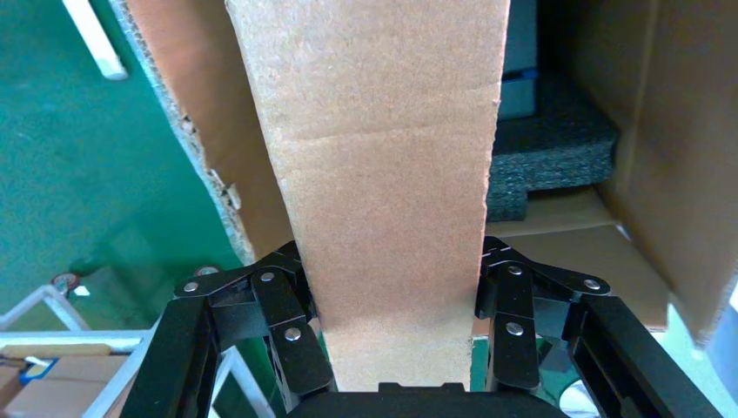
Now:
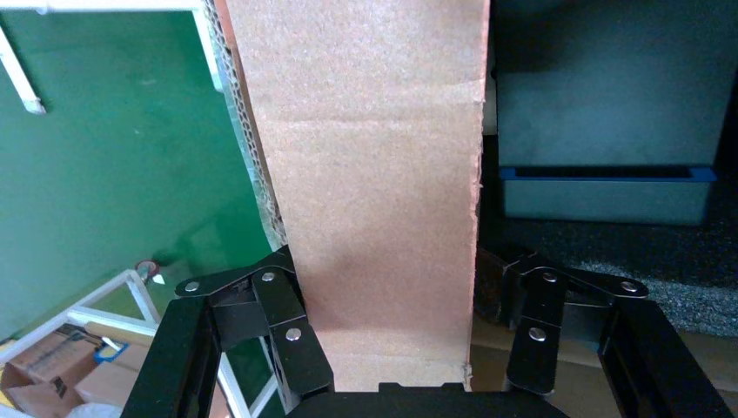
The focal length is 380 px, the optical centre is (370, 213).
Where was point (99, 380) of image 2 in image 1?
[34, 398]
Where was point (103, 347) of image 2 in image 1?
[29, 366]
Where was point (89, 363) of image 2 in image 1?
[15, 386]
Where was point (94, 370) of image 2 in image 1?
[22, 391]
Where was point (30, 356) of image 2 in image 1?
out of view
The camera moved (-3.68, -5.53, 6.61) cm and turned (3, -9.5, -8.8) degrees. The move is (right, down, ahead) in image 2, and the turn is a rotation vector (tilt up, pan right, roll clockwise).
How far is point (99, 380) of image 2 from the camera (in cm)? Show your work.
Match in image 1: (34, 398)
Lens distortion: small
With the camera's turn undone = (34, 398) rotated by (-3, 9.5, 8.8) degrees = (105, 354)
Shift in y = 354 - 380 = -26 px
Pixels from centre = 354 - 213 = 141 px
Depth = (focal length * move down - pixels from centre * move ahead) / shift = (380 * (-5.53) - 141 * 6.61) / (-26) = (-2101.4 - 932.01) / (-26) = -3033.41 / (-26) = 116.7 cm
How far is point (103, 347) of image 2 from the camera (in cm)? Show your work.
Match in image 1: (29, 366)
Lens distortion: small
With the camera's turn undone = (29, 366) rotated by (-3, 9.5, 8.8) degrees = (106, 325)
Shift in y = 325 - 347 = -22 px
Pixels from centre = 325 - 213 = 112 px
Depth = (focal length * move down - pixels from centre * move ahead) / shift = (380 * (-5.53) - 112 * 6.61) / (-22) = (-2101.4 - 740.32) / (-22) = -2841.72 / (-22) = 129.2 cm
